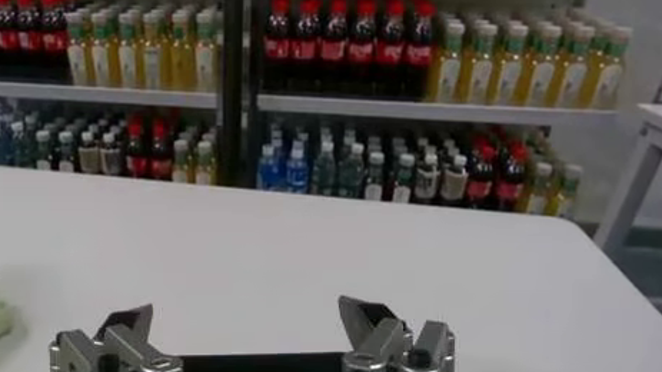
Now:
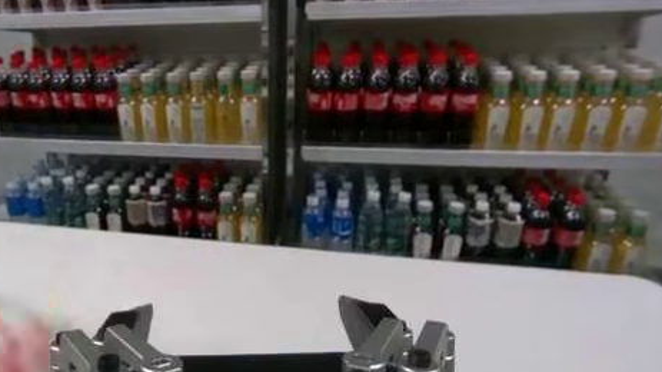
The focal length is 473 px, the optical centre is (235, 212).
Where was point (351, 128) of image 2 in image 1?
[307, 77]
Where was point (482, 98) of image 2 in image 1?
[435, 50]
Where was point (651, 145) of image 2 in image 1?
[588, 102]
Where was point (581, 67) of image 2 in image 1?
[530, 23]
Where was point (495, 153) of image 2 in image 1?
[445, 107]
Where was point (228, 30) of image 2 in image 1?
out of view
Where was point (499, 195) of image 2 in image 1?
[448, 148]
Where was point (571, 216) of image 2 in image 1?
[512, 170]
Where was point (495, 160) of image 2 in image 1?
[445, 114]
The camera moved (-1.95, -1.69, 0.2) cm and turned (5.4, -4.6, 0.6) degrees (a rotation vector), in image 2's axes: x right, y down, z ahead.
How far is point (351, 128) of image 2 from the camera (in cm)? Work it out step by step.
Match in image 1: (307, 77)
Lens distortion: small
Without the rotation = (307, 77) rotated by (-5.4, 4.6, -0.6) degrees = (343, 121)
Disparity in x = 343 - 351 = -8 px, too small to triangulate
Estimated depth ~ 126.7 cm
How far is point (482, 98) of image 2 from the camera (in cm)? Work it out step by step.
Match in image 1: (435, 50)
Lens distortion: small
Without the rotation = (435, 50) rotated by (-5.4, 4.6, -0.6) degrees = (474, 91)
Disparity in x = 474 - 482 = -8 px, too small to triangulate
Estimated depth ~ 118.0 cm
